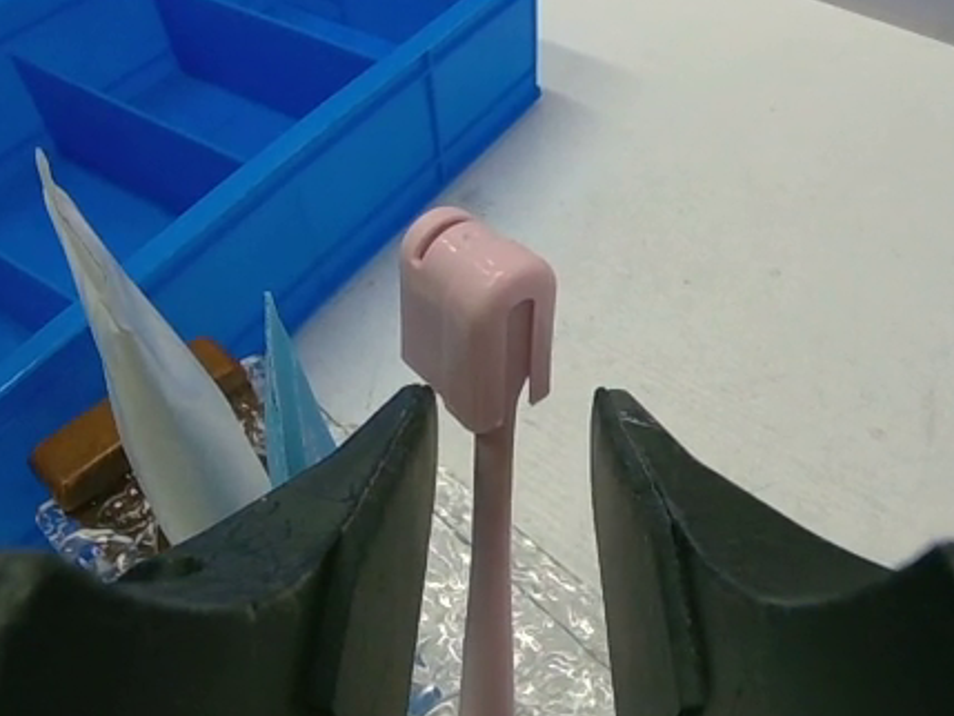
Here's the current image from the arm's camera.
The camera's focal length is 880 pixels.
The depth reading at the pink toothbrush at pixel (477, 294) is 11.9 cm.
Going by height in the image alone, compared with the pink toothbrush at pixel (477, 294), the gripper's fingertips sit lower.
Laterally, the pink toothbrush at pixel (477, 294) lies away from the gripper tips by 0.4 cm left.
